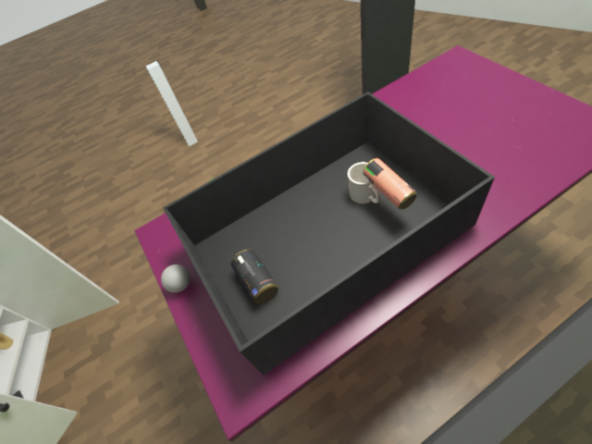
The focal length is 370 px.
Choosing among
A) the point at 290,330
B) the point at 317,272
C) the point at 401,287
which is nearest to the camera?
the point at 290,330

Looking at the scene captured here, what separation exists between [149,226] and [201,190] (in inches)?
11.12

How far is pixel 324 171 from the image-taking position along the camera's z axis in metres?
1.05

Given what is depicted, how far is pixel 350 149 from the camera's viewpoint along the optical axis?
1.07m

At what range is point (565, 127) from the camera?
1.00 metres

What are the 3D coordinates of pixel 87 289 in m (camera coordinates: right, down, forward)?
(-0.921, 0.300, 1.612)

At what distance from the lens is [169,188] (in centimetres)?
217.5

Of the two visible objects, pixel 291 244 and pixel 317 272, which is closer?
pixel 317 272

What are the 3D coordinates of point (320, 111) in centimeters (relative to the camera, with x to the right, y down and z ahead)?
(15.8, -71.4, 235.6)

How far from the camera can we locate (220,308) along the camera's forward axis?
2.200ft

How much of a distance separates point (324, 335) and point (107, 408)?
120.5 cm

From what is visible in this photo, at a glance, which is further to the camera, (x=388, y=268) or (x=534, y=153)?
(x=534, y=153)

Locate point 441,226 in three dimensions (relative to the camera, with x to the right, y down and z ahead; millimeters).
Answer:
(301, 9, 755)

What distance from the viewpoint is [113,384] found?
154.2 centimetres

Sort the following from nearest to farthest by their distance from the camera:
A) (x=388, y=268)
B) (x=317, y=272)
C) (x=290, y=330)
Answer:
(x=290, y=330), (x=388, y=268), (x=317, y=272)

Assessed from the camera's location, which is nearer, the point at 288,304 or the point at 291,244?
the point at 288,304

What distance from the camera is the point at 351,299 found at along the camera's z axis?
74.6 centimetres

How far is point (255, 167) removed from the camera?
91.2 centimetres

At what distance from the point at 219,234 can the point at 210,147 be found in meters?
1.48

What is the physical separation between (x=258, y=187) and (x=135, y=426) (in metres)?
1.14

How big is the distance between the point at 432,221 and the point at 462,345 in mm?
921

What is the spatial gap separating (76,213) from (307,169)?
1778mm

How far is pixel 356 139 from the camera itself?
3.463 feet
